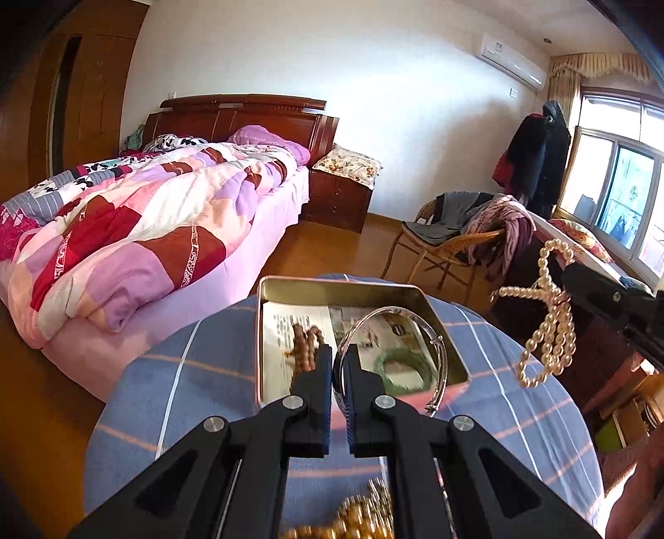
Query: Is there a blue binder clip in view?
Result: No
Query: Give the pixel coordinates of an open tin.
Result: (x=394, y=296)
